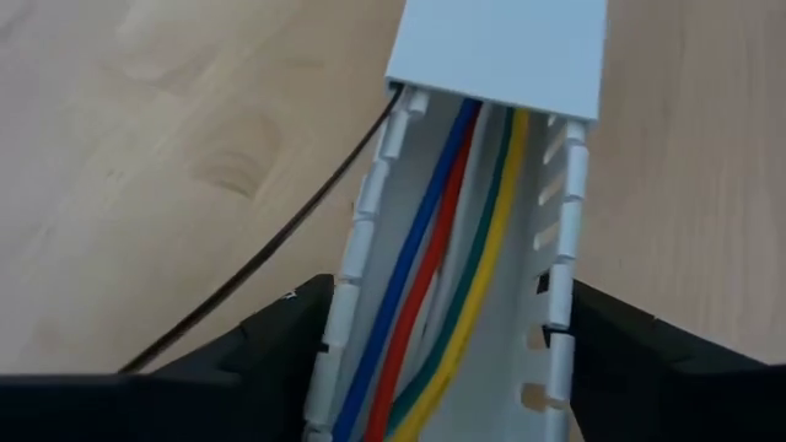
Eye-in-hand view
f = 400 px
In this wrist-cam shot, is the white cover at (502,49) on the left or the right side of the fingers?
right

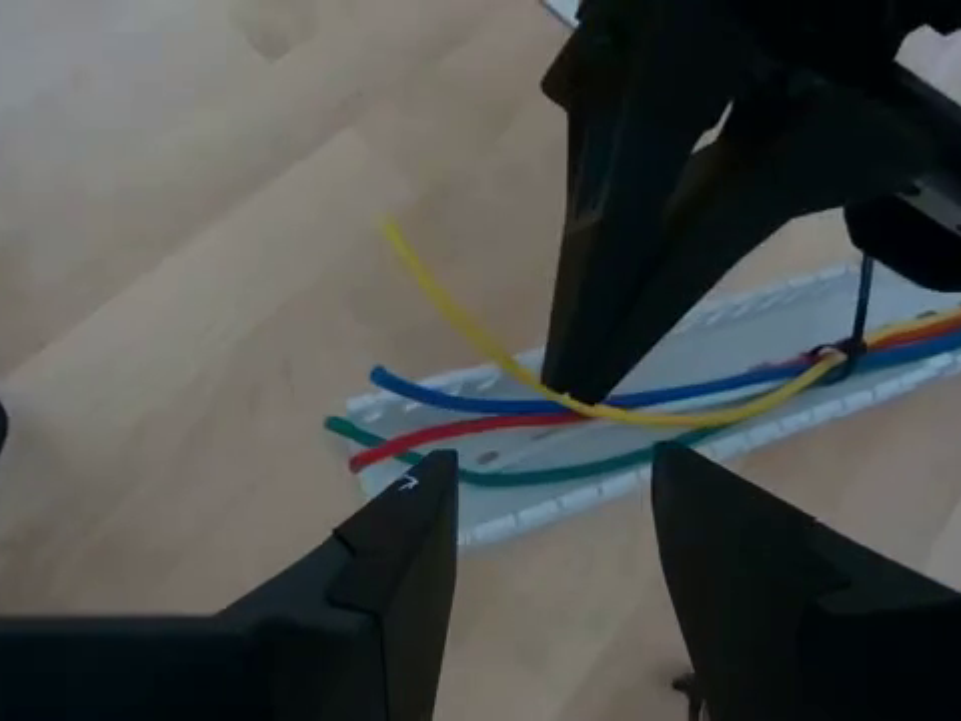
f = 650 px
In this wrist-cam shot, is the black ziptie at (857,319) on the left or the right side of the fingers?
right

